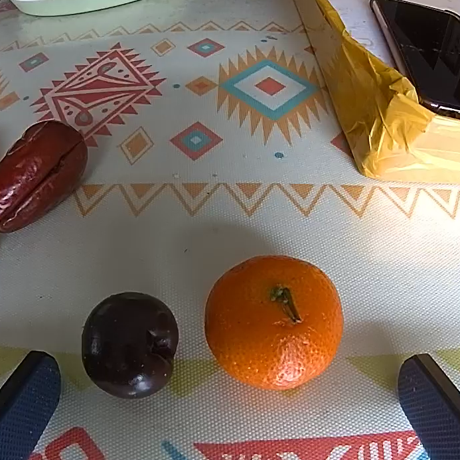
Query: If the phone seen at (451, 69) were shoved sideways into the dark plum seen at (129, 338), which side of the phone seen at (451, 69) would take the hit, left or right, as the camera sees it?
[a] left
[b] right
Result: a
Query: Of the dark plum seen at (129, 338) or the orange seen at (273, 312), which one would someone be wrong to call the one on the left in this photo?
[a] the orange
[b] the dark plum
Result: a
Query: Would the phone seen at (451, 69) lead if the phone seen at (451, 69) and the dark plum seen at (129, 338) got reeled in toward the camera together?
[a] yes
[b] no
Result: b
Query: Knock the phone seen at (451, 69) into the orange seen at (273, 312): which way does the orange seen at (273, 312) go on camera, right or left?
[a] left
[b] right
Result: a
